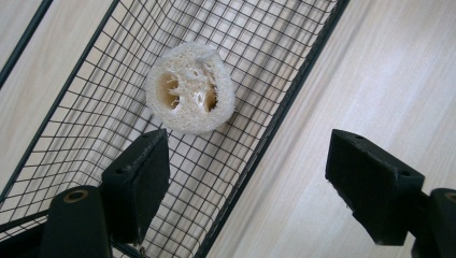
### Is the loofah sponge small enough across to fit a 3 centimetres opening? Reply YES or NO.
NO

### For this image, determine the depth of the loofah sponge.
15.7 centimetres

